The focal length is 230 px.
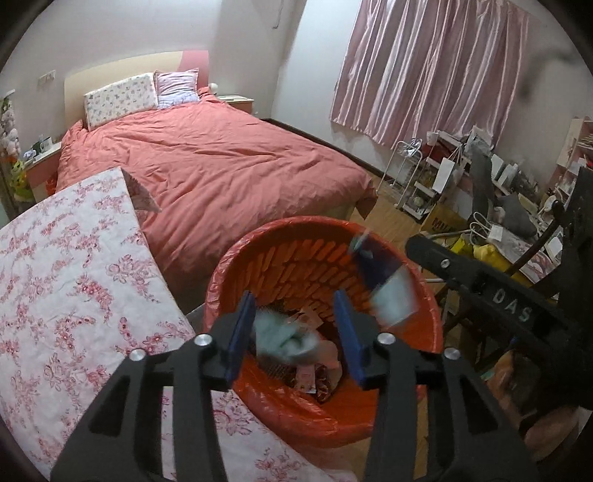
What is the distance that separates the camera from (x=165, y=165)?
0.829 meters

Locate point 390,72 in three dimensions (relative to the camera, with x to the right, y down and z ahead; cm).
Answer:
(92.6, -165.1, 162.1)

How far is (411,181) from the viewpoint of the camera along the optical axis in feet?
5.847

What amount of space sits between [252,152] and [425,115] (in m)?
1.679

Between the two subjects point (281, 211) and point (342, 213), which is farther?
point (342, 213)

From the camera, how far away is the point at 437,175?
1479mm

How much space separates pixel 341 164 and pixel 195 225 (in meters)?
0.804

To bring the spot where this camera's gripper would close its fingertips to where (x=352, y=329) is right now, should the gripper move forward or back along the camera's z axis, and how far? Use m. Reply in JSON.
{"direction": "back", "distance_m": 0.043}

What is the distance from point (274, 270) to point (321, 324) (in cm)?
16.4

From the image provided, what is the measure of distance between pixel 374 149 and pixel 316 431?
2.547 metres

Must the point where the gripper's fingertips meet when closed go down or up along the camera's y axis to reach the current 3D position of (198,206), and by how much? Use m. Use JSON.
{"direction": "up", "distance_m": 0.145}

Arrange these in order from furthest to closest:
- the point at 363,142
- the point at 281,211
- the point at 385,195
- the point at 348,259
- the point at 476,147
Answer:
1. the point at 363,142
2. the point at 385,195
3. the point at 476,147
4. the point at 281,211
5. the point at 348,259

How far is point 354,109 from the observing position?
82.78 inches

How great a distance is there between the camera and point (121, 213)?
242mm

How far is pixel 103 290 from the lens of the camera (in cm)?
16.4

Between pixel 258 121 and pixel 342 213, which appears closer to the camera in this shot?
pixel 342 213

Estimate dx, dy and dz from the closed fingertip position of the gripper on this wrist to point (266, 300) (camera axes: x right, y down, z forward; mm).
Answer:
(-49, 66, 252)

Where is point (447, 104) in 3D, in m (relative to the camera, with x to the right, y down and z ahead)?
(1.347, -1.224, 1.407)

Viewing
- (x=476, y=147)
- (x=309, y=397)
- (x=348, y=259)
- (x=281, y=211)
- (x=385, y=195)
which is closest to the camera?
(x=309, y=397)

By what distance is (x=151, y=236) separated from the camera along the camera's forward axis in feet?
1.755

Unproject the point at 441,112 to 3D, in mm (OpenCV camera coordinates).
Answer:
(1301, -1158, 1471)

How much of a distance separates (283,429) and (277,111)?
333.2 centimetres

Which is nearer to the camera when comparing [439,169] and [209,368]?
[209,368]

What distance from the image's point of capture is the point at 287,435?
0.130 metres

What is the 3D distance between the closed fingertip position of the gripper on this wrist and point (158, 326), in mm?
127

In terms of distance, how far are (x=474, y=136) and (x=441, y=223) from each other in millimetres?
832

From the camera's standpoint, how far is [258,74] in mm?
2285
